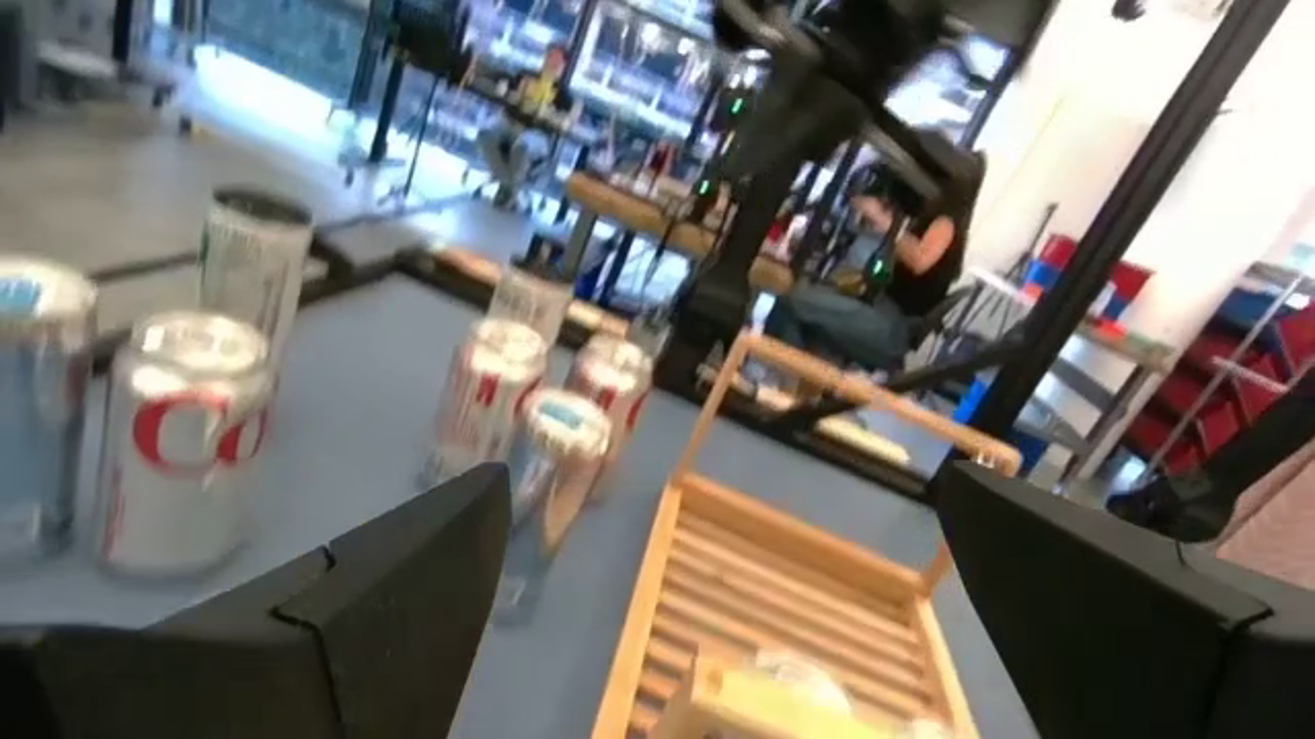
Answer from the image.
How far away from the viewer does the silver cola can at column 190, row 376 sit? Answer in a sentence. The picture puts the silver cola can at column 190, row 376 at a depth of 11.7 inches.
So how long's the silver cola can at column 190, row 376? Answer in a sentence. In the real world, the longest dimension of the silver cola can at column 190, row 376 is about 5.2 inches.
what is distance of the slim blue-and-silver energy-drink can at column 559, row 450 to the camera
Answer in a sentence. The distance between the lens and the slim blue-and-silver energy-drink can at column 559, row 450 is 13.8 inches.
